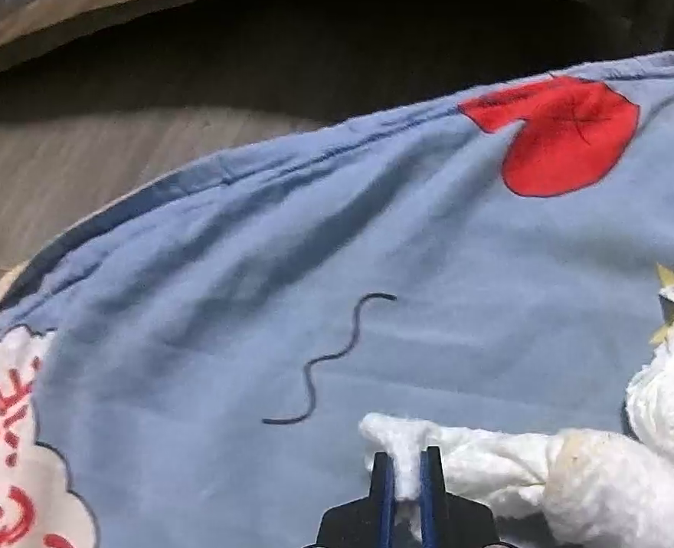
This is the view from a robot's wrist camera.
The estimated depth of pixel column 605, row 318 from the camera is 0.148 meters.
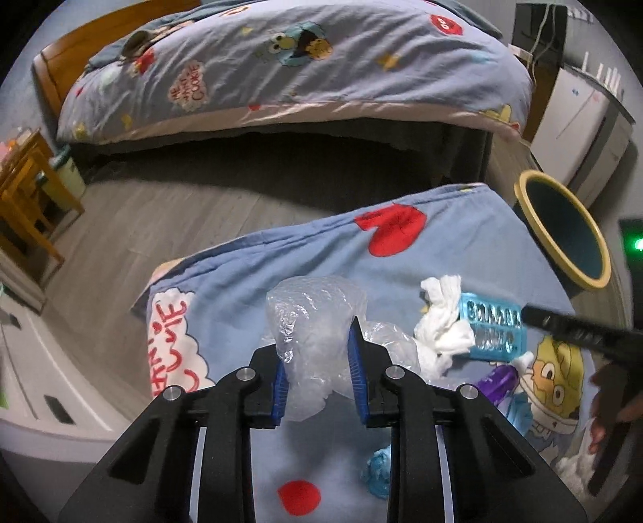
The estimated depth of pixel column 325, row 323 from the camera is 0.120 meters.
